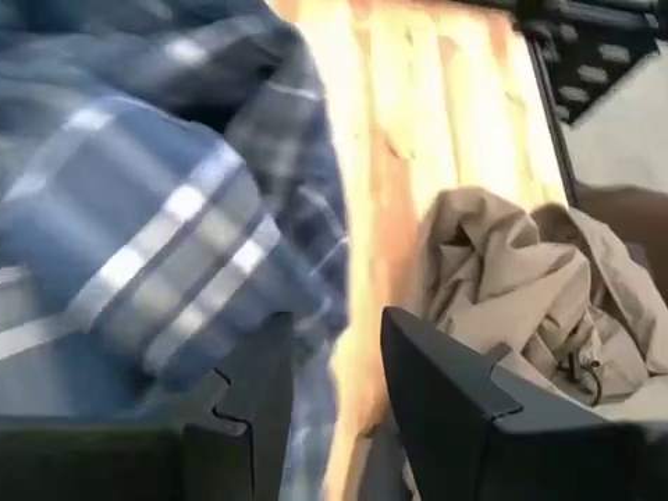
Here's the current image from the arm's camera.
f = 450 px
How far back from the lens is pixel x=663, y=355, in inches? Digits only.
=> 15.0
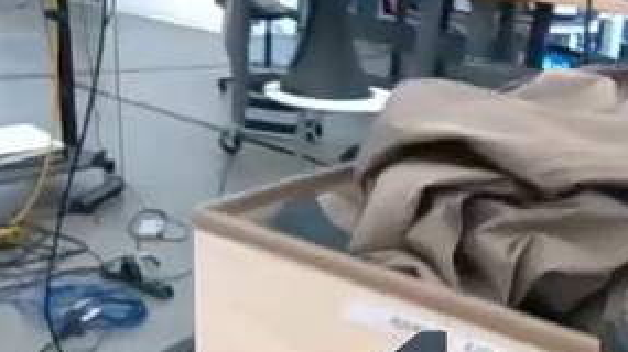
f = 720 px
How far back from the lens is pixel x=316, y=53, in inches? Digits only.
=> 80.7
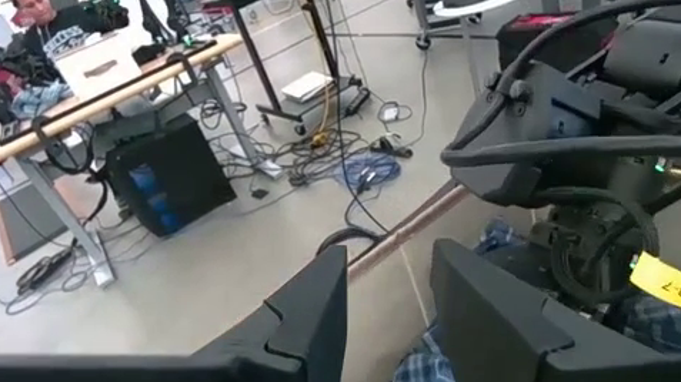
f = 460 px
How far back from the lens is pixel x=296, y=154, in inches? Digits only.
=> 110.1
